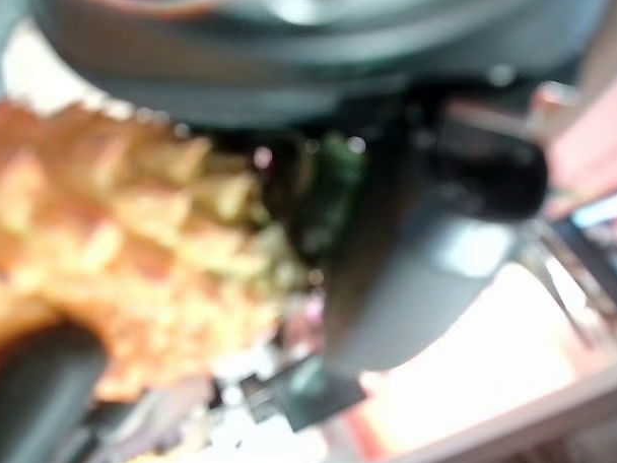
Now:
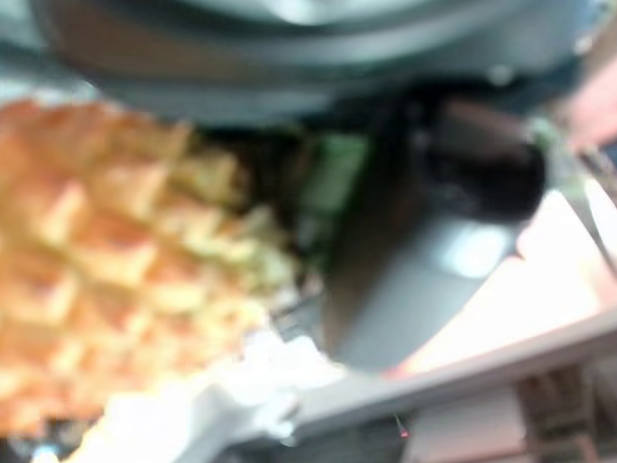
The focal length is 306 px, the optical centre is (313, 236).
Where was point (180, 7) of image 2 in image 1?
on the gripper
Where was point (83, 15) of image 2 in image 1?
on the gripper
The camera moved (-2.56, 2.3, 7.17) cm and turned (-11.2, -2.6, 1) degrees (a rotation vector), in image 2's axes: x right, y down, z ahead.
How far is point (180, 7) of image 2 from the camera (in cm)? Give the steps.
In image 1: it moves with the camera, so can't triangulate
Depth ≈ 3.7 cm
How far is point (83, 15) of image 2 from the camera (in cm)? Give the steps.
In image 1: it moves with the camera, so can't triangulate
Depth ≈ 3.9 cm
